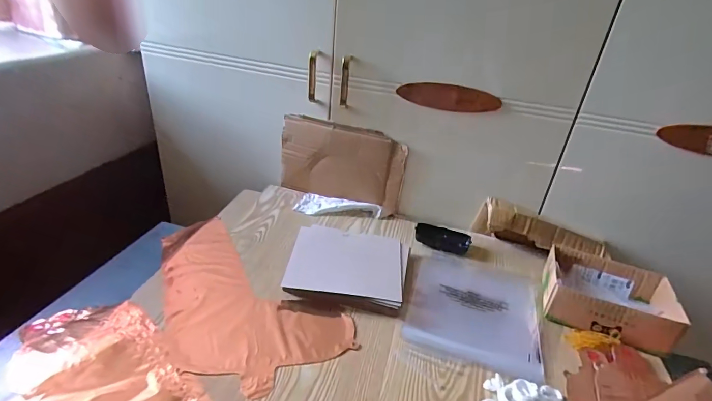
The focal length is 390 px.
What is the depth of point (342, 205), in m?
0.833
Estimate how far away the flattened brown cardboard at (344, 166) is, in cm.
85.5
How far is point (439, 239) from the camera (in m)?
0.772
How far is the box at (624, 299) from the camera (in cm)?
64.3
